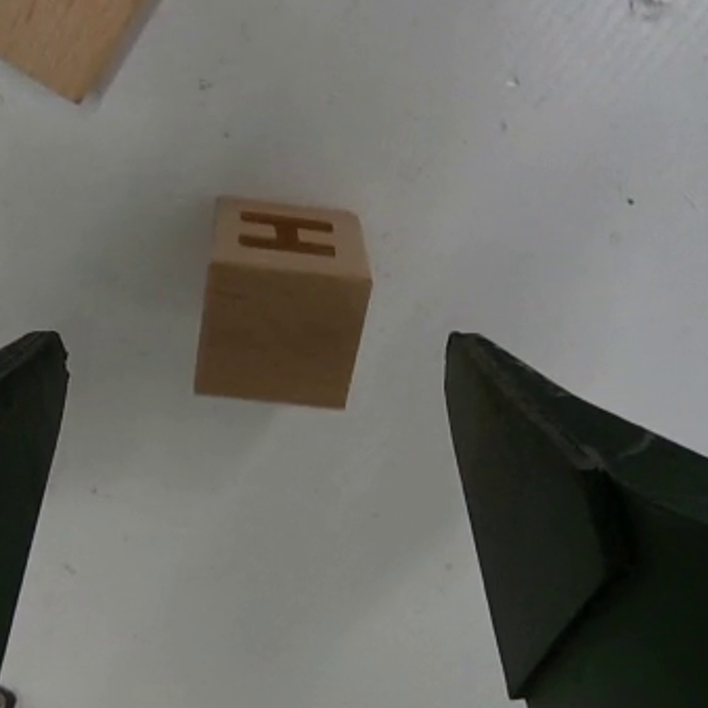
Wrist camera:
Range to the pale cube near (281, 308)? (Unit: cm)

14.9 centimeters

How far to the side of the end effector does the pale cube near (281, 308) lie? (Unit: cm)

0.6 centimeters right

